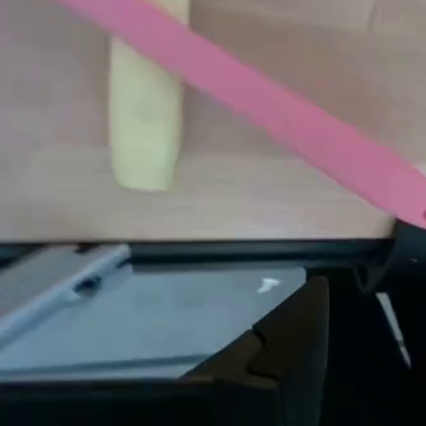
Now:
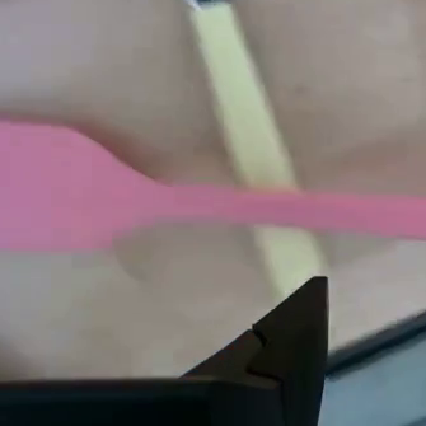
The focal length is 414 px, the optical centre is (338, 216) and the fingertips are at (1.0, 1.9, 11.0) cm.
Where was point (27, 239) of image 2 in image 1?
out of view
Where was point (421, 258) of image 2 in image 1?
[286, 183]
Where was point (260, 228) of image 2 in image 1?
[120, 45]
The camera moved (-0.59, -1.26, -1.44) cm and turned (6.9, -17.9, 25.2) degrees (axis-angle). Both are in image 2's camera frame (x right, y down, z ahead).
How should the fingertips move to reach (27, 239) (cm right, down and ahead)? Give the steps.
Match in image 1: out of view, so can't triangulate
Depth ≈ 12.8 cm
Right of the camera ≈ -9.8 cm
Down from the camera ≈ 0.7 cm
From the fingertips = (right, down, depth) − fingertips = (-9.8, 0.7, 12.8) − (1.0, 1.9, 11.0) = (-10.8, -1.2, 1.8) cm
If I closed now, would that point be between the fingertips? no
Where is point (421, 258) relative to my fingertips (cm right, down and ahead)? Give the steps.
Match in image 1: (286, 183)
Lens distortion: small
Without the rotation = (286, 183) rotated by (-6.9, 17.9, -25.2) degrees = (414, 229)
Disparity in y = 229 − 258 = -29 px
Pixels from centre = 229 − 216 = 13 px
Depth = (focal length × move down − pixels from centre × move ahead) / disparity = (414 × (-1.26) − 13 × (-1.44)) / (-29) = (-521.64 − (-18.72)) / (-29) = -502.92 / (-29) = 17.3 cm
Right of the camera = (x − centre x) × depth / focal length = (421 − 338) × 17.3 / 414 = 3.5 cm
Down from the camera = (y − centre y) × depth / focal length = (258 − 216) × 17.3 / 414 = 1.8 cm
From the fingertips = (right, down, depth) − fingertips = (3.5, 1.8, 17.3) − (1.0, 1.9, 11.0) = (2.5, -0.1, 6.3) cm
If I closed now, would that point be between the fingertips? no
